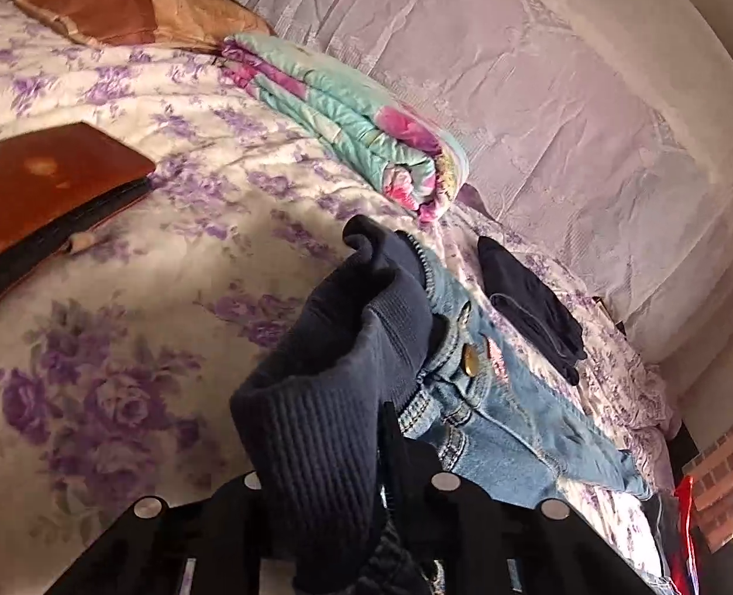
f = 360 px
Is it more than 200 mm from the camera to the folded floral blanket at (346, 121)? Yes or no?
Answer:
Yes
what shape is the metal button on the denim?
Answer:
it's round.
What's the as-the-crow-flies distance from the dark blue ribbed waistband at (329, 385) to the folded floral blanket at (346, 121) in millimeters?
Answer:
About 468 mm
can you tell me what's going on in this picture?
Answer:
a black gripper is by some denim clothing with a dark ribbed band on a bed, with other folded fabric and a brown leathery item around it.
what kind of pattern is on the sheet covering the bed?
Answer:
purple flowers on a pale background
